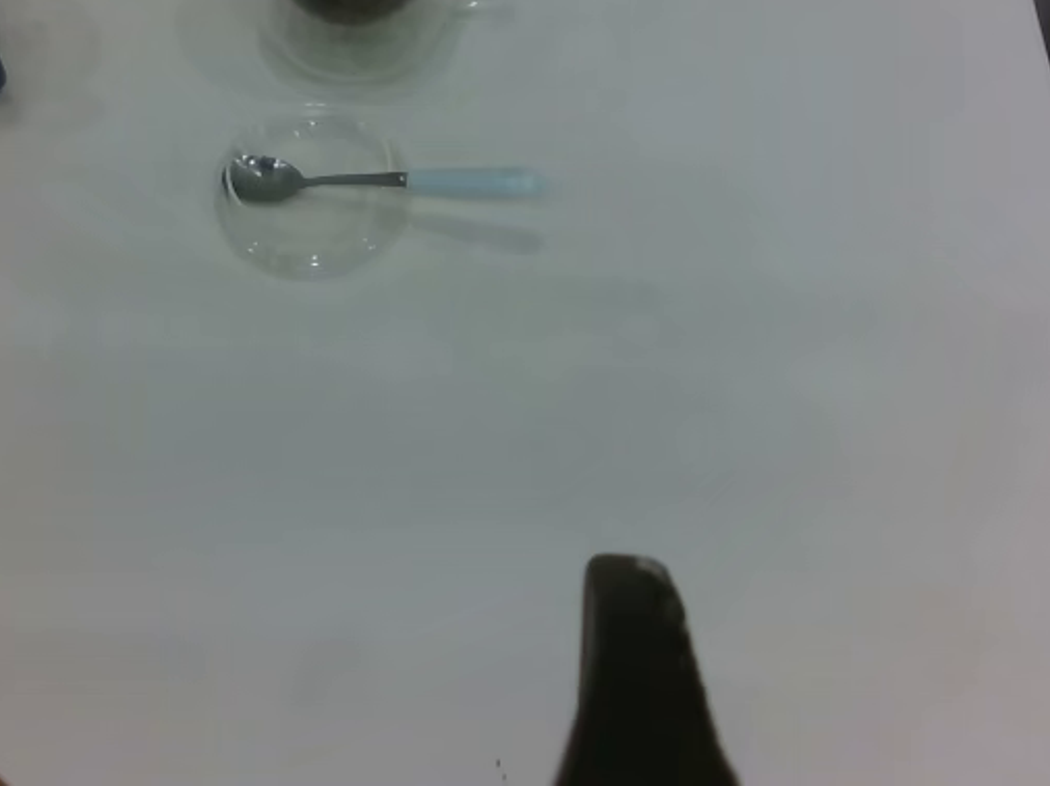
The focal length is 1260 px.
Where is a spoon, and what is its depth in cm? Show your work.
Location: (262, 179)
Endpoints: (223, 179), (540, 179)
Apparent size = 540 - 223 = 317 px
Real size ~ 14.3 cm
Depth = focal length * real size / apparent size = 1260 * 14.3 / 317 = 56.8 cm
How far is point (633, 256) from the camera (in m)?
0.549
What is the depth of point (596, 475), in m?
0.497
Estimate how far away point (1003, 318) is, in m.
0.530
